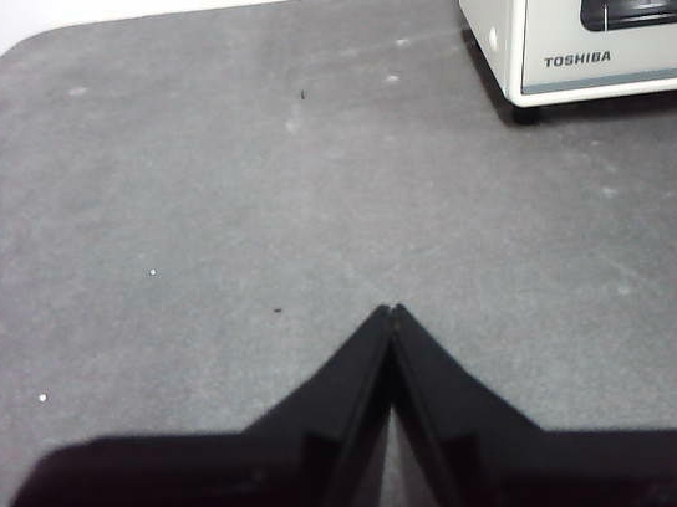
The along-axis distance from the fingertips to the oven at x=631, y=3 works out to twenty-five centimetres.
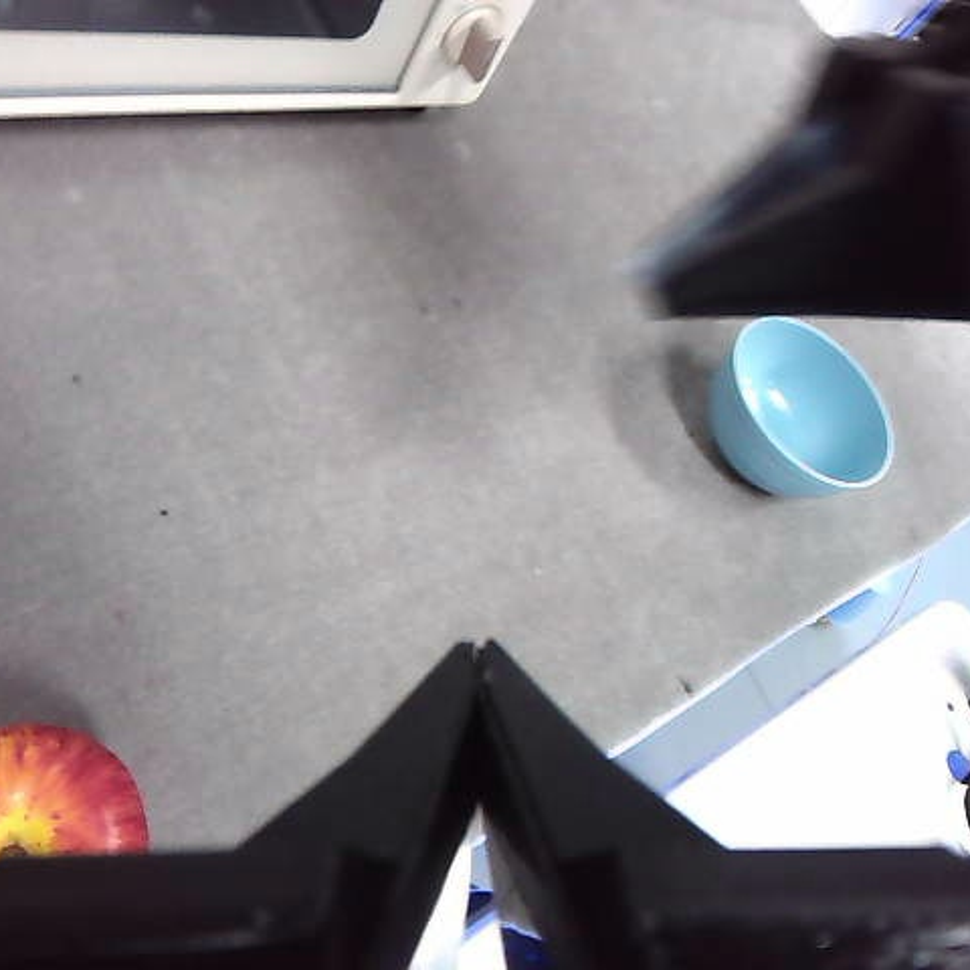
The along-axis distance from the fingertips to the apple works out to eleven centimetres.
